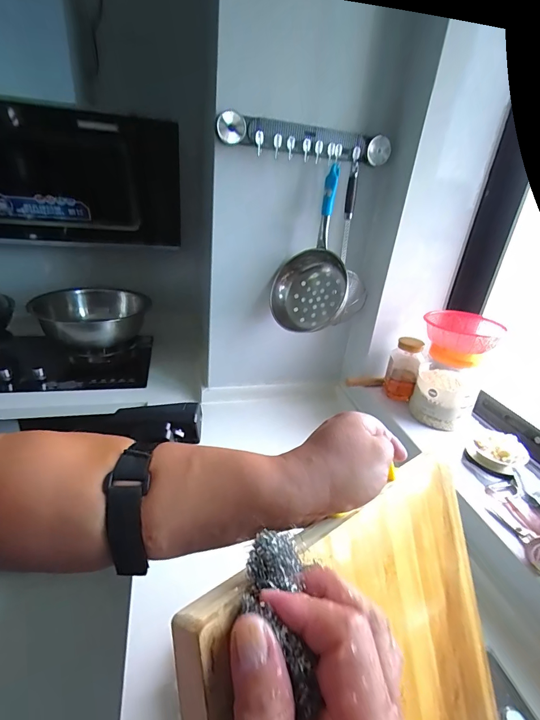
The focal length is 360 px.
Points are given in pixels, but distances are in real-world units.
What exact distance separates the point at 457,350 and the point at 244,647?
808 mm

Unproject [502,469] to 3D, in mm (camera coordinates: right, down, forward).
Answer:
(480, 226, 747)

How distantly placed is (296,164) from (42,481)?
83.6cm

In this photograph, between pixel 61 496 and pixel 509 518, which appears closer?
pixel 61 496

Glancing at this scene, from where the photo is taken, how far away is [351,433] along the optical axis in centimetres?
27.0

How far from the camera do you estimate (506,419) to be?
2.923 feet

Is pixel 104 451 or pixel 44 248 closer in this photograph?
pixel 104 451

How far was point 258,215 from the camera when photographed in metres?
0.916

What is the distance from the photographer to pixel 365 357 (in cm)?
105.8

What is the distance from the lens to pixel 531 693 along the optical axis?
0.574 m

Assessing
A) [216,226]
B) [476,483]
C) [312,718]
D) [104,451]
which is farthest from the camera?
[216,226]

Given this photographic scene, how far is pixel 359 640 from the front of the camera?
0.480 feet

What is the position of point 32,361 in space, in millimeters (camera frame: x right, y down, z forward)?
(-769, 5, 1172)

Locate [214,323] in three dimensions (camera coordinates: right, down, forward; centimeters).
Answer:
(-16.4, -10.7, 106.5)

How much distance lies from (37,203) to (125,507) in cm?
129.0

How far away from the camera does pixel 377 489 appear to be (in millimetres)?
254

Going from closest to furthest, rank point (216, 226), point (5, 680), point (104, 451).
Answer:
point (104, 451) < point (216, 226) < point (5, 680)

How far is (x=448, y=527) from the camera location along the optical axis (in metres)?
0.411

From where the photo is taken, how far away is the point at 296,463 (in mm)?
255

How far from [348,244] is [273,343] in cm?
35.9

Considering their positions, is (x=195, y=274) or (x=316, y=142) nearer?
(x=316, y=142)

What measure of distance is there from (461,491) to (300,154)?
80.3 cm

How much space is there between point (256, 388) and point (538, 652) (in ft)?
2.695
